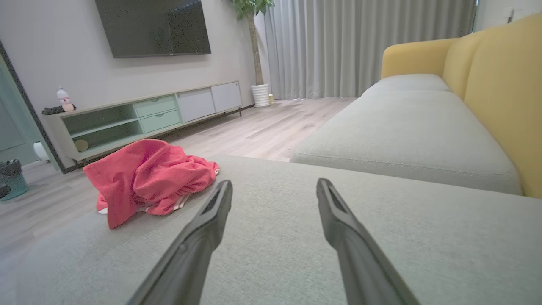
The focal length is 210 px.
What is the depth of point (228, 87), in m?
2.736
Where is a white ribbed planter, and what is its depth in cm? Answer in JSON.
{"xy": [260, 89], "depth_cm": 344.5}
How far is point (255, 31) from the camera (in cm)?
318.7
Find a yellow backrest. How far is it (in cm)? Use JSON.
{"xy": [503, 93], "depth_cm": 62.9}
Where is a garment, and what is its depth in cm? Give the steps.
Pixel: (145, 178)
Edge pixels: (136, 141), (169, 212)
Span in the image = √((169 − 136)² + (212 − 141)²) = 78 px
Real span ≈ 12.9 cm
Distance = focal length × real span ÷ span in the image = 210 × 12.9 ÷ 78 = 34.7 cm
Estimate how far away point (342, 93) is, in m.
3.539
